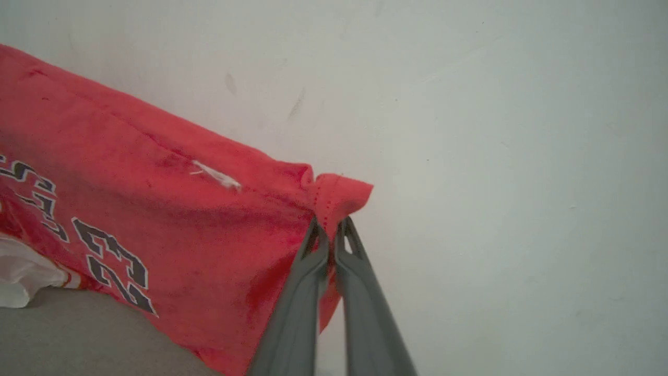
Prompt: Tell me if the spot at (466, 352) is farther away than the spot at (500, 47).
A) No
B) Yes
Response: B

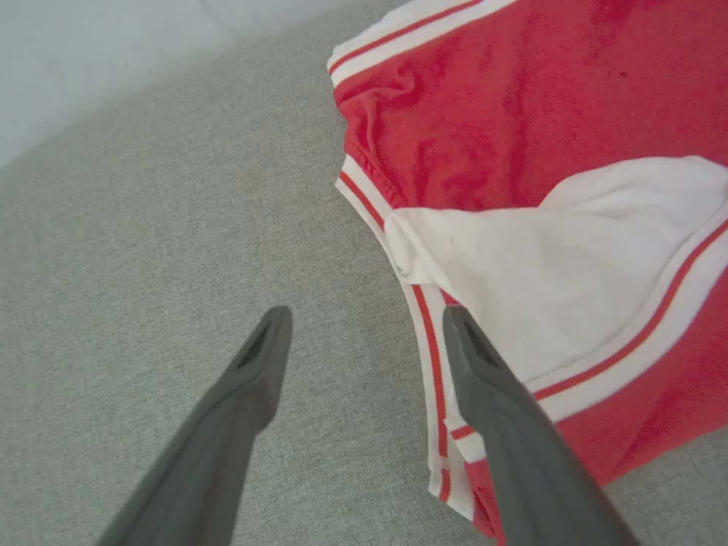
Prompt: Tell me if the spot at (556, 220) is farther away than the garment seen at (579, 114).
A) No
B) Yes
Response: A

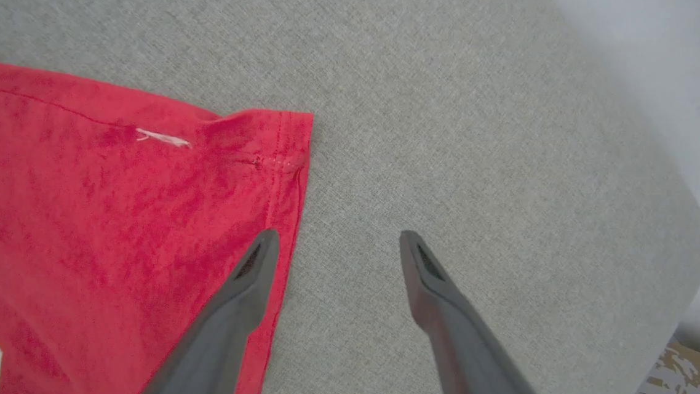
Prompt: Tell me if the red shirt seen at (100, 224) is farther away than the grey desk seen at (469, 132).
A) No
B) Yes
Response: A

